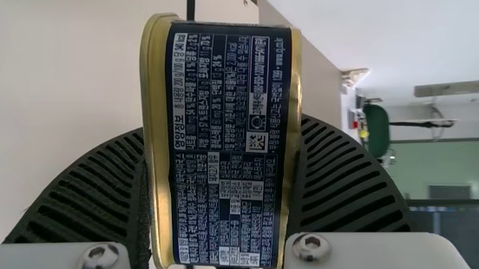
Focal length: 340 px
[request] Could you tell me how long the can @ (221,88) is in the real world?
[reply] roughly 3.2 inches
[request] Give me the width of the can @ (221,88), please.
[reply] roughly 1.9 inches
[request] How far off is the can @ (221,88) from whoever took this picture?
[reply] roughly 4.0 inches
